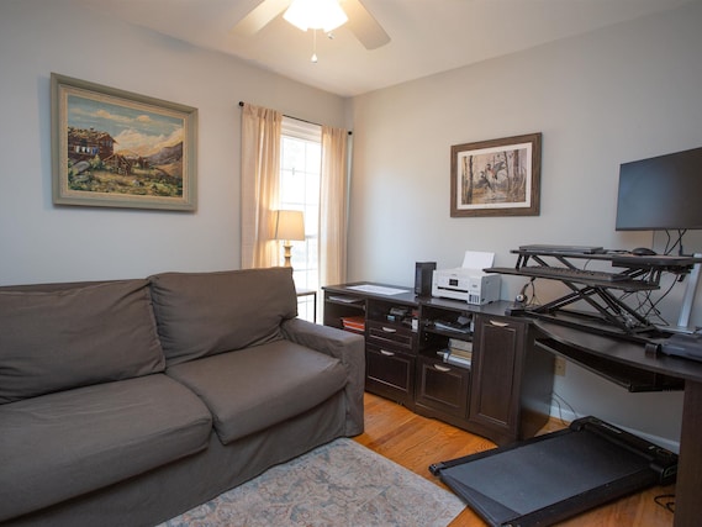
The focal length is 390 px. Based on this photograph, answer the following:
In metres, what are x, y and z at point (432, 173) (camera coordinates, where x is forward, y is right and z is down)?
(3.17, 0.66, -0.73)

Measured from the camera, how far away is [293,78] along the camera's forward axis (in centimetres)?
325

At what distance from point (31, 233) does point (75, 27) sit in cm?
121

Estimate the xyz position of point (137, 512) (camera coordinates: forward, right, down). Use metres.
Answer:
(1.50, -0.83, 0.97)

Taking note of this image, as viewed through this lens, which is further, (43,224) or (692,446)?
(43,224)

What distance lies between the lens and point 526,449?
2072 millimetres

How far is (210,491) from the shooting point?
1.72 m

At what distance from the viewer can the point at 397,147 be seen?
133 inches

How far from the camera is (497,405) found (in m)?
2.26

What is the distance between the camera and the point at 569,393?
8.44 feet

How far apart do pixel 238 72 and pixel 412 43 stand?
1308 millimetres

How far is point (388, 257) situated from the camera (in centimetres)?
351

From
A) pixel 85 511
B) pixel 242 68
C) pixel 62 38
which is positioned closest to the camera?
pixel 85 511

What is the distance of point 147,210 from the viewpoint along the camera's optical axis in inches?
101

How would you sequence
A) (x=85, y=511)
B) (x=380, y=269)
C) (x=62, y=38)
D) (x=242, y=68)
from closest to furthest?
(x=85, y=511) → (x=62, y=38) → (x=242, y=68) → (x=380, y=269)

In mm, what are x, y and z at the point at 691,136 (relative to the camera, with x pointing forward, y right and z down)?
(2111, 1833, -685)

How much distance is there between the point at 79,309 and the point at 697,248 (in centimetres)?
315

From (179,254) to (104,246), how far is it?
47 cm

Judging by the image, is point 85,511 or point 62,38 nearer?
point 85,511

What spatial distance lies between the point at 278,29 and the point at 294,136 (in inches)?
38.6

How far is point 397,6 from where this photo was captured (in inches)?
85.2

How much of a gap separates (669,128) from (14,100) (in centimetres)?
358

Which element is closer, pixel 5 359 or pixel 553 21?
pixel 5 359
